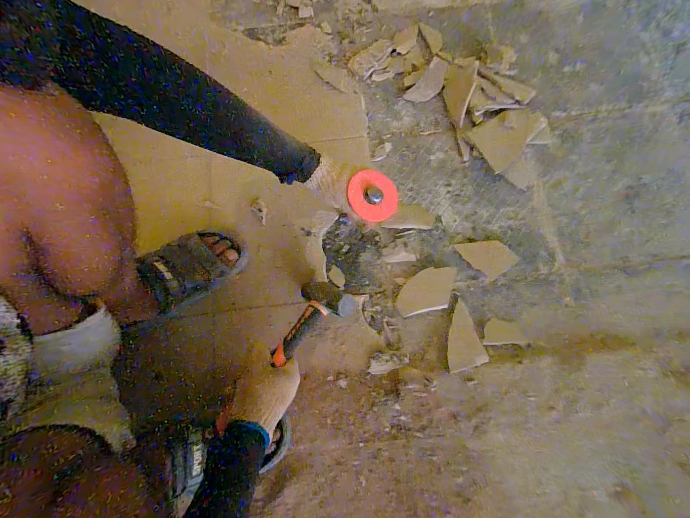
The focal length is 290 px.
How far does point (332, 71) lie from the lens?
62.4 cm

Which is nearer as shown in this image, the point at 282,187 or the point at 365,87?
the point at 282,187

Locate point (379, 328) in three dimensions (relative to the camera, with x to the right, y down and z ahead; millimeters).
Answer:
(62, 124, 525)

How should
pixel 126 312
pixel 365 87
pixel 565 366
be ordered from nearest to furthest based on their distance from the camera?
1. pixel 126 312
2. pixel 565 366
3. pixel 365 87

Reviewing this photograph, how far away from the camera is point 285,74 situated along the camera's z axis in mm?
618

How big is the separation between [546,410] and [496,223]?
0.327 meters

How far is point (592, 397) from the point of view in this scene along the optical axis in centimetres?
47.8

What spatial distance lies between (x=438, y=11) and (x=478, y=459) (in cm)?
89.6

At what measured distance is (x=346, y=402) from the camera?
48.9 cm

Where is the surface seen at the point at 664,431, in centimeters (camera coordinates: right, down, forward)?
(49.4, 26.6, 45.4)

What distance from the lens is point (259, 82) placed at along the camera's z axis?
0.614 m

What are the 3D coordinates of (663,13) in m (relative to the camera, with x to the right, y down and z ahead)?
(0.720, -0.556, 0.665)

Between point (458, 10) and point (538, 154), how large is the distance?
1.257 ft

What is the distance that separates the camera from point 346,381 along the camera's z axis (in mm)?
499

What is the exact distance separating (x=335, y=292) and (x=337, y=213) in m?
0.153

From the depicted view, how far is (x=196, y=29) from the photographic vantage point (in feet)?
2.111

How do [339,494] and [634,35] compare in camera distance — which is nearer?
[339,494]

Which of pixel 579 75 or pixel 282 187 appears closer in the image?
pixel 282 187

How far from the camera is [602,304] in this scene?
529 millimetres

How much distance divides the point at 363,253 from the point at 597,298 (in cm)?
43.2

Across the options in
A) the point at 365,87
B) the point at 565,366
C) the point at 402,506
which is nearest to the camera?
the point at 402,506

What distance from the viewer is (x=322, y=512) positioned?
449 millimetres

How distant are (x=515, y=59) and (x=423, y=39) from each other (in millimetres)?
198
